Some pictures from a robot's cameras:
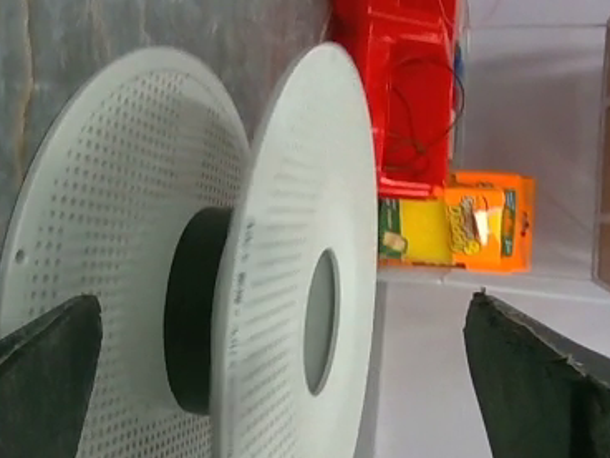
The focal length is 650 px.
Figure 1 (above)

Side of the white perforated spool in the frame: left.
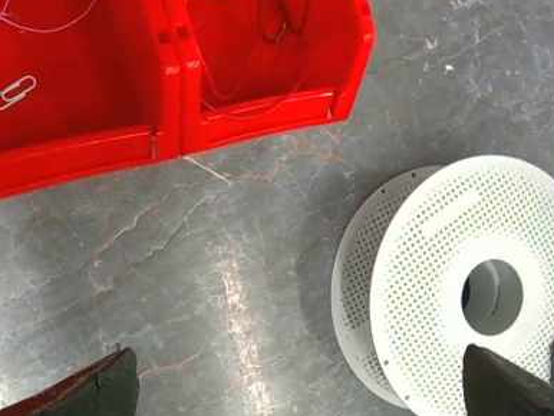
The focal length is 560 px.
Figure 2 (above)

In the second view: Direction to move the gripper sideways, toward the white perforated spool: right.
